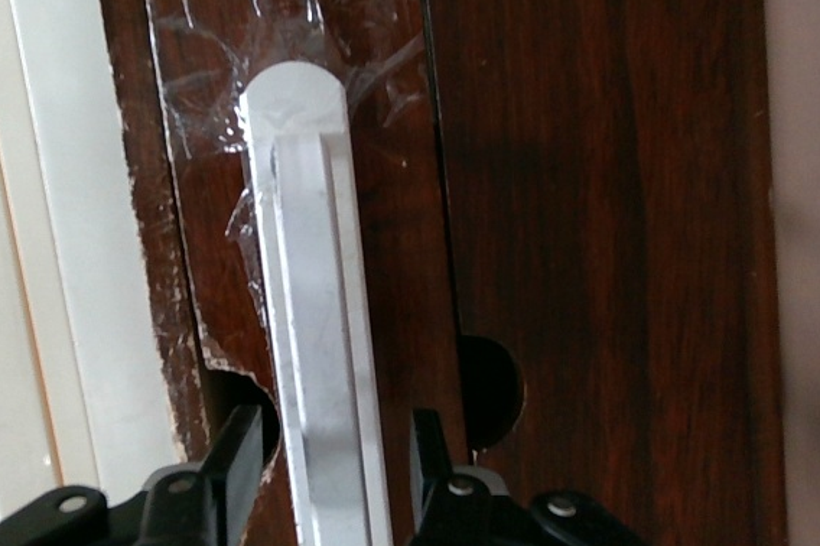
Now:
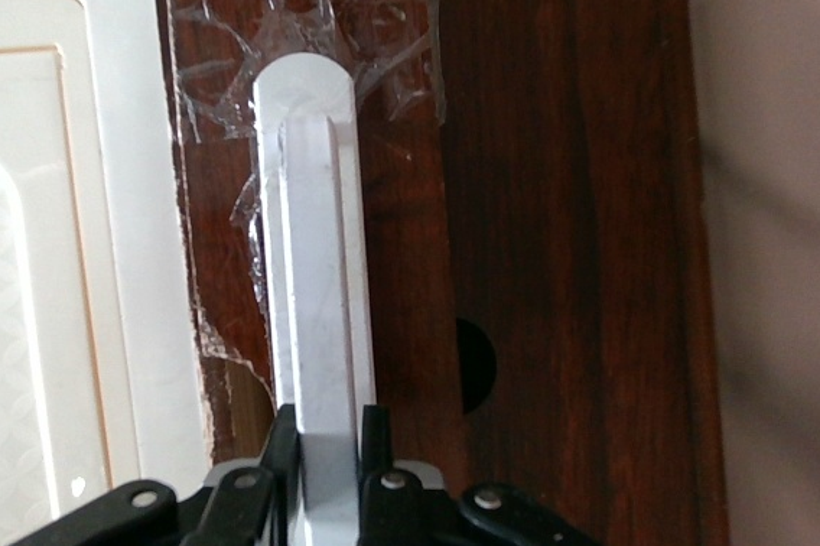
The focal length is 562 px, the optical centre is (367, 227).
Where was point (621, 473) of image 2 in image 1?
[668, 507]
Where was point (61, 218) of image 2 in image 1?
out of view
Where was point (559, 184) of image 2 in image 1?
[600, 172]
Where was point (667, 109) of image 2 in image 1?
[732, 76]
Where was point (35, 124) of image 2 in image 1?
out of view
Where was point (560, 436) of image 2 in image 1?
[598, 469]
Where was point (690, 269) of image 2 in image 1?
[754, 270]
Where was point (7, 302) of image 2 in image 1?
out of view
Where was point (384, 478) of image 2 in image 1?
on the gripper
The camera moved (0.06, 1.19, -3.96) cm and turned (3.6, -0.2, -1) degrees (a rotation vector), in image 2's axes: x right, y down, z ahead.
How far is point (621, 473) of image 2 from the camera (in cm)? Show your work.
In image 1: (668, 507)
Lens distortion: small
Corrected for the turn = (668, 507) rotated by (-3.6, 0.2, 1) degrees = (676, 559)
Parallax in y = 559 - 473 = 86 px
Pixels from centre = 559 - 227 = 332 px
Depth = (focal length * move down - pixels from centre * move ahead) / parallax = (562 * 1.19 - 332 * (-3.96)) / 86 = (668.78 - (-1314.72)) / 86 = 1983.5 / 86 = 23.1 cm
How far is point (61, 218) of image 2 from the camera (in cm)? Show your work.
In image 1: out of view, so can't triangulate
Estimated depth ~ 21.4 cm
